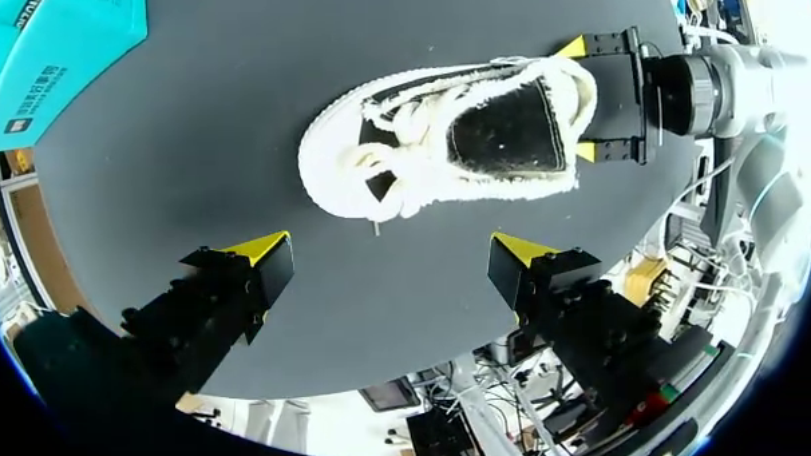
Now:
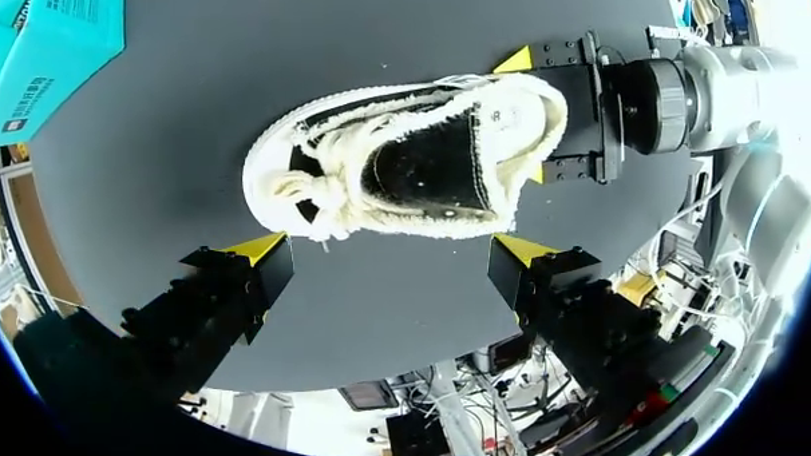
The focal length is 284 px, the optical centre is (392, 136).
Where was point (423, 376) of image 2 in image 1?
[443, 372]
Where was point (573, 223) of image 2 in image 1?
[601, 202]
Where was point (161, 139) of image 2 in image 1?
[192, 130]
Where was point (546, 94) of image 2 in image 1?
[578, 74]
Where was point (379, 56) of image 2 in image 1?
[428, 41]
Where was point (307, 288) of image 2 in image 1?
[355, 280]
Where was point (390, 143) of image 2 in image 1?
[470, 110]
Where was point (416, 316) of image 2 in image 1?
[463, 301]
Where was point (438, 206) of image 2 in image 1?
[511, 171]
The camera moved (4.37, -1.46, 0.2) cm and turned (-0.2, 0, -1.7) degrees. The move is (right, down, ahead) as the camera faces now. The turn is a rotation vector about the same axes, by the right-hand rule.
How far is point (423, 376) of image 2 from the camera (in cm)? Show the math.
Match in image 1: (443, 372)
Lens distortion: too large to triangulate
Depth: about 84.0 cm
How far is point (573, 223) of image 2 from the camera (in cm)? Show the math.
Match in image 1: (601, 202)
Lens distortion: too large to triangulate
Depth: about 27.2 cm
